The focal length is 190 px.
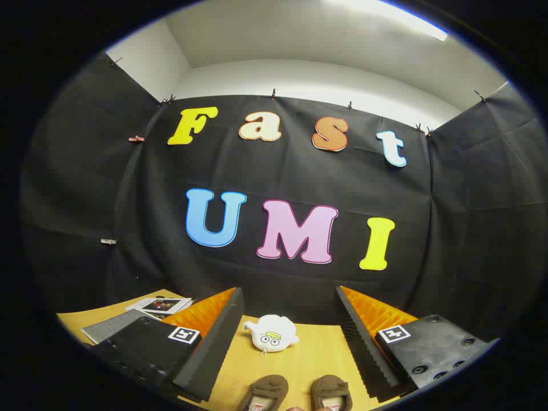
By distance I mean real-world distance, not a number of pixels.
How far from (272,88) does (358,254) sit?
142.5cm

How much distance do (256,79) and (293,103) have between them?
54.2 cm

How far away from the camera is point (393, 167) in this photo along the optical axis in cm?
91.8

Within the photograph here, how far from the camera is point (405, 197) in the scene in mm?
869

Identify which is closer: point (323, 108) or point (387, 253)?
point (387, 253)

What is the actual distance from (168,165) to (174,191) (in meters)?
0.215

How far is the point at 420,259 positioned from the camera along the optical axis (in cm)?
78.2

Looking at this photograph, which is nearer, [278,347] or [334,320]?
[278,347]

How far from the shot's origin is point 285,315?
775 millimetres

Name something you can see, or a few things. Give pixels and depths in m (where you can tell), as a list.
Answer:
- wooden table [299,360]
- small white plush toy [270,334]: 0.449 m

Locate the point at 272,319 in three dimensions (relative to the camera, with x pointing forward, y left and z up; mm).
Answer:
(528, 17, -443)

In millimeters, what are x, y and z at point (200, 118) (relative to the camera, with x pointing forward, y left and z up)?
(1069, 512, 673)

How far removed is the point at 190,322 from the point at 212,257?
0.851 m

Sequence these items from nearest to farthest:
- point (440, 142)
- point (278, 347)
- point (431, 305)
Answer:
point (278, 347) → point (431, 305) → point (440, 142)

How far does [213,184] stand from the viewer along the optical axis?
0.948 m

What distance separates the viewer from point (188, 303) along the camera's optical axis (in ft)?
1.784

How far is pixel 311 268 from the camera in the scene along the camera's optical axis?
2.697 feet

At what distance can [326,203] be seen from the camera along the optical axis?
884 millimetres
